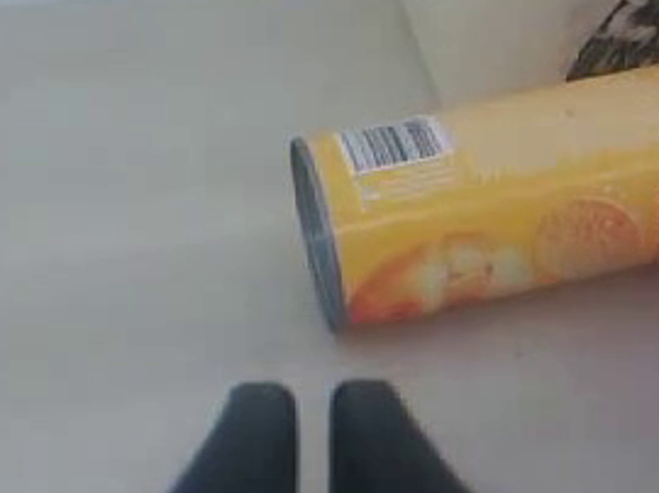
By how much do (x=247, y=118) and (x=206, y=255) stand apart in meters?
0.104

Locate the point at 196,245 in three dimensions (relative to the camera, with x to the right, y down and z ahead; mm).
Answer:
(-52, -1, 471)

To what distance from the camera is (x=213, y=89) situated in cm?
57.4

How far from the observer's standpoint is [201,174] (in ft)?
1.679

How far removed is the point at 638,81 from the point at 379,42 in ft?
0.699

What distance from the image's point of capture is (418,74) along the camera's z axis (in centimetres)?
56.5

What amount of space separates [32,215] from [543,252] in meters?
0.221

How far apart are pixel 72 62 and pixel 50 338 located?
223 millimetres

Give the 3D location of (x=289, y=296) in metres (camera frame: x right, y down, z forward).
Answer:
(-0.015, 0.018, 0.438)

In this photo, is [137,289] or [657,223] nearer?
[657,223]

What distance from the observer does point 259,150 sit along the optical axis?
524mm

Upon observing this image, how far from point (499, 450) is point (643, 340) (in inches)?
2.73

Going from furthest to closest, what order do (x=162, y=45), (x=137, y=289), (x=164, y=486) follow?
(x=162, y=45) > (x=137, y=289) > (x=164, y=486)

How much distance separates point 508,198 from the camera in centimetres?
38.1

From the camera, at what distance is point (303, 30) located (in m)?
0.616

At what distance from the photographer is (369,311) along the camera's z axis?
391 millimetres

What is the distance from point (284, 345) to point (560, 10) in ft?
0.526

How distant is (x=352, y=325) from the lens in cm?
41.7

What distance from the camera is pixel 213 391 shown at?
402 mm

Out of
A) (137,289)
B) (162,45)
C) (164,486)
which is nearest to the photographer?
(164,486)

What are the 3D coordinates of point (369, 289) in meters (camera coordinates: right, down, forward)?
(0.013, 0.014, 0.385)

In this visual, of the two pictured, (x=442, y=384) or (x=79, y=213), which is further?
(x=79, y=213)

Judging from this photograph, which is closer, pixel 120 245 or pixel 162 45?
pixel 120 245
